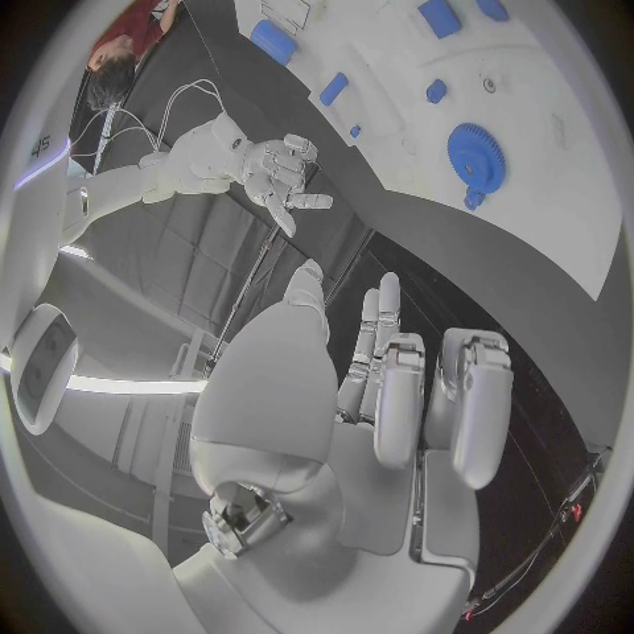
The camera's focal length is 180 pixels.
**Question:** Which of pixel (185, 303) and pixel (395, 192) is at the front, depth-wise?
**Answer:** pixel (395, 192)

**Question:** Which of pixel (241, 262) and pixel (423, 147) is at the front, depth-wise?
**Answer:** pixel (423, 147)

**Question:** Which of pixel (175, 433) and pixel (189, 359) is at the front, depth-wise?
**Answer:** pixel (175, 433)

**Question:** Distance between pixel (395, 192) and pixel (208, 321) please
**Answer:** 1346 mm

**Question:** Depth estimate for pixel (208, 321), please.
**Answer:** 1191 mm

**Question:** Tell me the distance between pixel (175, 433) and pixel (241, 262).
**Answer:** 1222 mm

